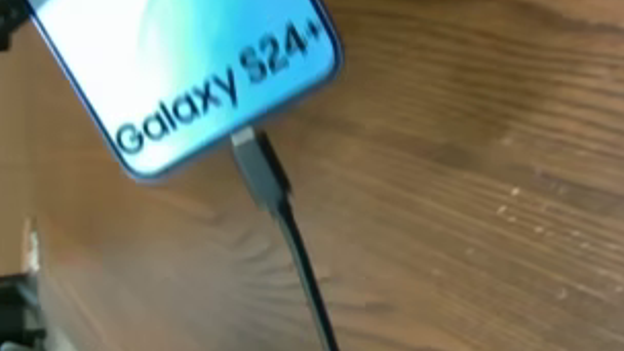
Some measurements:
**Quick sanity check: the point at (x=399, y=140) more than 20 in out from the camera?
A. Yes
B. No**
B. No

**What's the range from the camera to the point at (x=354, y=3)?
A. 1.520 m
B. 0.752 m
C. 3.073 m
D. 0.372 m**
D. 0.372 m

